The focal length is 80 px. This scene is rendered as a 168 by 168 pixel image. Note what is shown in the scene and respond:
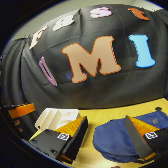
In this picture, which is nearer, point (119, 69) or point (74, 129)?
point (74, 129)

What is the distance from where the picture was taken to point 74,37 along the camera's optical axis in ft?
1.36

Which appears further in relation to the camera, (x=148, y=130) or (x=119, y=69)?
(x=119, y=69)

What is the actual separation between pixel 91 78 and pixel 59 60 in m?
0.28

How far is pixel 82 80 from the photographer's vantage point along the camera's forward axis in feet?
1.68

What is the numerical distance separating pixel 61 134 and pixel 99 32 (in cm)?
54.5

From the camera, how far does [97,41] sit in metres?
0.40

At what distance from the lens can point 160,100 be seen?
1.025 ft

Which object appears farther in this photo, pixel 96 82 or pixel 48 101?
pixel 48 101

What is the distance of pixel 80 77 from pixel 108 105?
0.32m

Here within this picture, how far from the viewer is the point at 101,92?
19.62 inches

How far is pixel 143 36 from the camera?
0.906ft

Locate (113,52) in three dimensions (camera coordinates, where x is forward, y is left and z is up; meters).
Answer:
(0.400, -0.170, 0.227)

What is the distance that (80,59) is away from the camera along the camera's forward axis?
0.47 meters

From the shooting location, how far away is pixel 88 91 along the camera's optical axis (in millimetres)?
532

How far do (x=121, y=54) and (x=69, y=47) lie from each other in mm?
349

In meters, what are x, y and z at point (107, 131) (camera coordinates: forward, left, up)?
(0.271, -0.089, -0.253)
